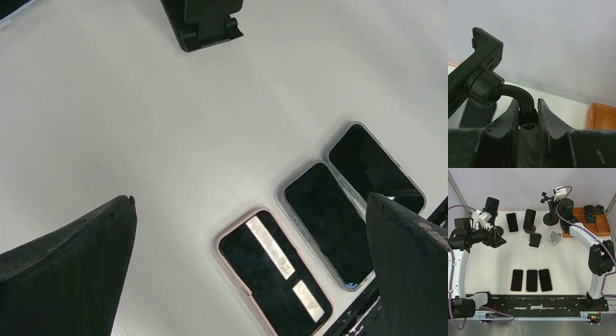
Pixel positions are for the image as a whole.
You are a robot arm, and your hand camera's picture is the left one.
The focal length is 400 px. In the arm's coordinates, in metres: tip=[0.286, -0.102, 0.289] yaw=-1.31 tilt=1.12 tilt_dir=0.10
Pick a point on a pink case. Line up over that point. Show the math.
Pink case: pixel (277, 274)
Going straight down, the gripper lands at: (165, 224)
Gap right in the image ≈ 0.120 m
Gap up in the image ≈ -0.053 m
Image right, in the arm's axes = (cos(yaw), sin(yaw)) = (cos(-1.31), sin(-1.31)) = (0.258, -0.966)
Image up, in the arm's axes = (-sin(yaw), cos(yaw)) = (0.966, 0.258)
Move = gap right · image right + gap up · image up = 0.120 · (0.258, -0.966) + (-0.053) · (0.966, 0.258) = (-0.020, -0.130) m
New position = tip + move = (0.286, -0.102) + (-0.020, -0.130) = (0.266, -0.232) m
Length of the move = √((-0.020)² + (-0.130)²) = 0.132 m
Lined up before the move (within 0.02 m)? 0.132 ≥ 0.02, so no
